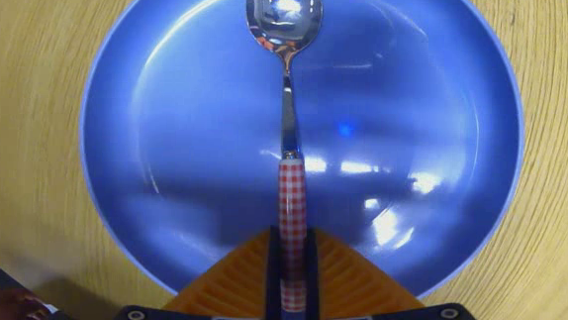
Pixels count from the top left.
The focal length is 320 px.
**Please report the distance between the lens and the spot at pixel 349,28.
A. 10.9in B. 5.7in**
B.

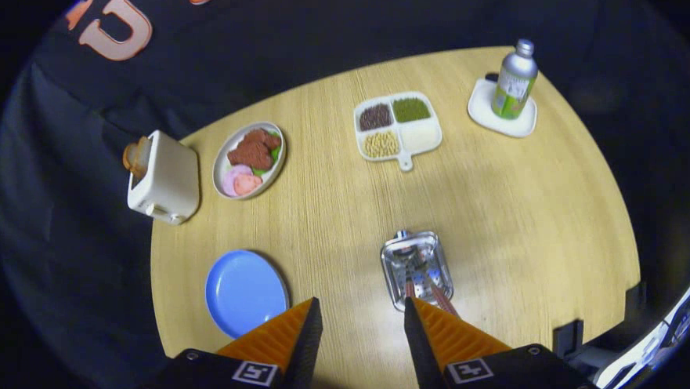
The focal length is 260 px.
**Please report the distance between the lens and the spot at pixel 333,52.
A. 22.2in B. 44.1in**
A.

